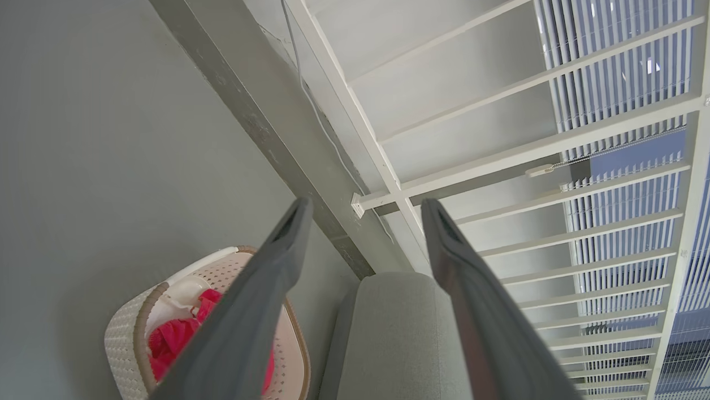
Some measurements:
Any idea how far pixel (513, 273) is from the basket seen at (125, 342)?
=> 51 inches
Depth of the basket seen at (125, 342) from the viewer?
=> 12 inches
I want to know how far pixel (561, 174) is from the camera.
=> 35 inches
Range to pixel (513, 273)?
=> 47 inches
